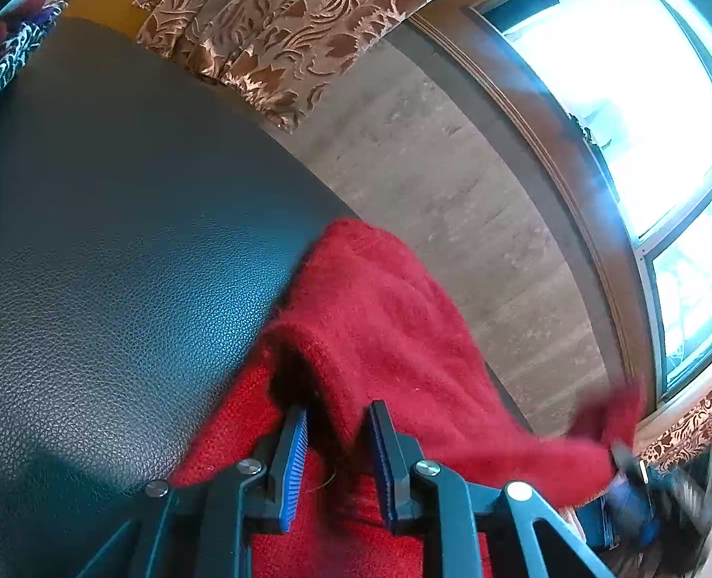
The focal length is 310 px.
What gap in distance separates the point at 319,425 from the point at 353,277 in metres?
0.100

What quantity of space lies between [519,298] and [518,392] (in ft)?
0.913

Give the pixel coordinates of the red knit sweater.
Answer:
(379, 328)

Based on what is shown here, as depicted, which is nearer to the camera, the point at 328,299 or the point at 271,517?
the point at 271,517

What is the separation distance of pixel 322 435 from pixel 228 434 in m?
0.038

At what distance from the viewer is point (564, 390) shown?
25.90 inches

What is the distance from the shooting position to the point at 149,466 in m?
0.077

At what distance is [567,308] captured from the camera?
1.876 feet

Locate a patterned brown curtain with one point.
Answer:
(264,38)

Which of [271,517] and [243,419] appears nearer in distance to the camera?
[271,517]

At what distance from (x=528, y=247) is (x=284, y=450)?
23.31 inches

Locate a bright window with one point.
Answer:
[619, 103]

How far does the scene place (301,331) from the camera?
0.122 meters

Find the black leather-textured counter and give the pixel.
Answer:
(110, 258)

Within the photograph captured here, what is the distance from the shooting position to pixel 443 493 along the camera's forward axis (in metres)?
0.063

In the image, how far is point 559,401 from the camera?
0.676m

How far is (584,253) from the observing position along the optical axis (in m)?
0.517

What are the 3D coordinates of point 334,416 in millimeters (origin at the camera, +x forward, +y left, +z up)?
(108, 8, -47)

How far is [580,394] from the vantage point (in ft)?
2.143

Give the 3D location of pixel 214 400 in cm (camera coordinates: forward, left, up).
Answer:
(11.6, 6.1, -4.7)

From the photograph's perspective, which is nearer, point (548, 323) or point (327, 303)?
point (327, 303)
